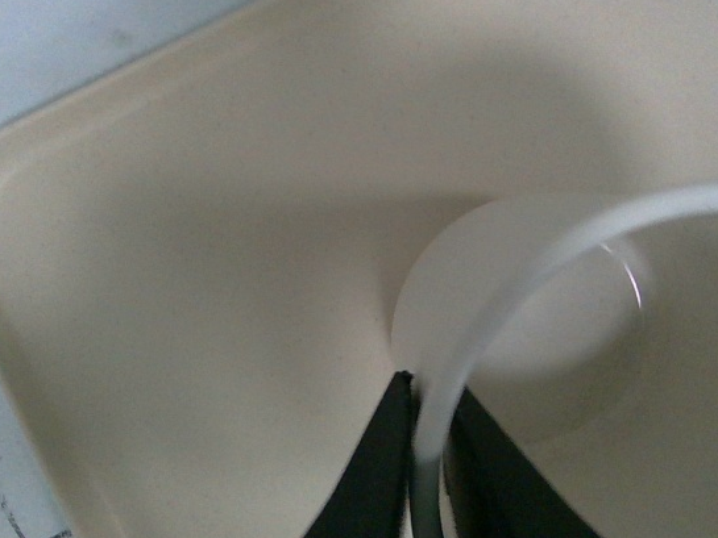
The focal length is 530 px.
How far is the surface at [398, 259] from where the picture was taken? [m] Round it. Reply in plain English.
The estimated depth of the surface at [398, 259] from the camera is 0.16 m.
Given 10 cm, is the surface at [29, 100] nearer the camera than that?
no
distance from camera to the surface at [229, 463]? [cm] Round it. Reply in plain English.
The z-distance from the camera to the surface at [229, 463] is 16 cm.
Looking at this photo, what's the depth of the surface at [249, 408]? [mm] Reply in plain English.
The surface at [249, 408] lies at roughly 164 mm from the camera.
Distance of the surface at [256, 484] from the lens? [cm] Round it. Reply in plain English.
The depth of the surface at [256, 484] is 16 cm.
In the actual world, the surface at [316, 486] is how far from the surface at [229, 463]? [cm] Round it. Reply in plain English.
distance from the surface at [316, 486] to the surface at [229, 463] is roughly 3 cm
